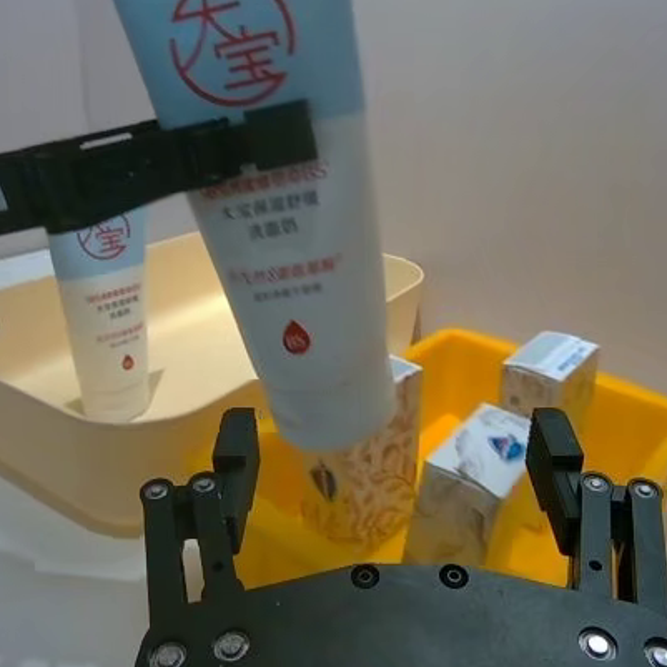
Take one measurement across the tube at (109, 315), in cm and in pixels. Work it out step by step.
Physical size ≈ 5.3 cm
Edge pixels: (66, 317), (146, 315)
Size in the image = √((146 − 66)² + (317 − 315)²) = 80 px
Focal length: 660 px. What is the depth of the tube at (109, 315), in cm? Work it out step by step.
Depth = focal length × physical size ÷ size in the image = 660 × 5.3 ÷ 80 = 43.7 cm
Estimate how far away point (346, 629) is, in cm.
11.1
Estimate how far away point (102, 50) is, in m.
0.81
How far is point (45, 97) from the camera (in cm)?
82.4
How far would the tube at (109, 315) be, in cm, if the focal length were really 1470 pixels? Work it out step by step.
Depth = focal length × physical size ÷ size in the image = 1470 × 5.3 ÷ 80 = 97.4 cm
